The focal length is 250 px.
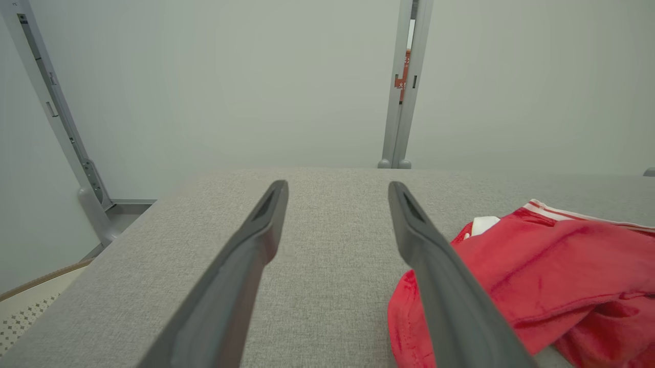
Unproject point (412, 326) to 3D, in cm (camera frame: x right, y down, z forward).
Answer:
(6.0, 10.7, 17.6)

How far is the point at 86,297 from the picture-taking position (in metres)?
0.232

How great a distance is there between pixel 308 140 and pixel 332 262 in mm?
561

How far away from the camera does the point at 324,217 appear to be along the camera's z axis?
1.069 ft

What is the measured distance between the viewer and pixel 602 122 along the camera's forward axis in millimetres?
761

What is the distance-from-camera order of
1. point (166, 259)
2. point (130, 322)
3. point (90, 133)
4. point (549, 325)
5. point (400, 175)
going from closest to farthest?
point (549, 325)
point (130, 322)
point (166, 259)
point (400, 175)
point (90, 133)

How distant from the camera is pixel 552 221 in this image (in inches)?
11.23

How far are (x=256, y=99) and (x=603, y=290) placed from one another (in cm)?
74.8

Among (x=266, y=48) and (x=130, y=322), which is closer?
(x=130, y=322)

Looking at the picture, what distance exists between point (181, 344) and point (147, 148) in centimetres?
91.8

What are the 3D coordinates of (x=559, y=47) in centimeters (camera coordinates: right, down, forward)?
(63.6, -35.7, 65.8)

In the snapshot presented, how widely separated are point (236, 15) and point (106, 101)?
46.8 centimetres

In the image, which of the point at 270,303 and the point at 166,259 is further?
the point at 166,259

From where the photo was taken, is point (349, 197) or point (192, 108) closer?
point (349, 197)

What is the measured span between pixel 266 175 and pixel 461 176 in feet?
1.143

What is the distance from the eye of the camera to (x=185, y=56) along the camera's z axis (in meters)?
0.660

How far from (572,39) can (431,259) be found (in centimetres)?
95.1

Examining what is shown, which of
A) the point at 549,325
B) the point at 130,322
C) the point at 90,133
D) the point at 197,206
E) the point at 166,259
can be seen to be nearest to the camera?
the point at 549,325

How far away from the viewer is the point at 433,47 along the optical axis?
2.171 ft

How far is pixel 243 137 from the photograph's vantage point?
772mm

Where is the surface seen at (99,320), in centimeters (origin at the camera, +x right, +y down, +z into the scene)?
(-20.3, 12.8, 21.1)

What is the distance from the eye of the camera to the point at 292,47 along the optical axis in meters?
0.658

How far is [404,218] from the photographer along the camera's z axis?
86 millimetres
